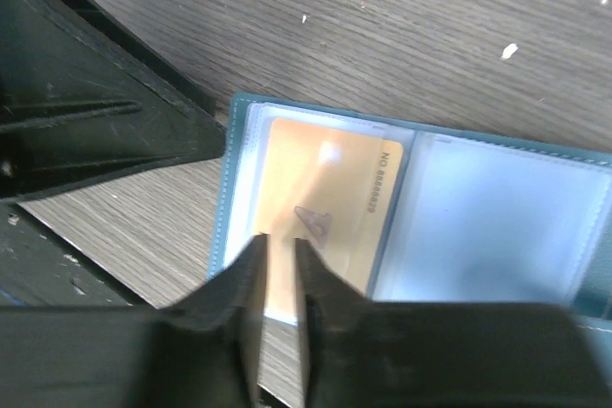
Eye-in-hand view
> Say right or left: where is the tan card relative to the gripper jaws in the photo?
Right.
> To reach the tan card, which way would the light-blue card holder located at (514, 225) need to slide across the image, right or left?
Left.
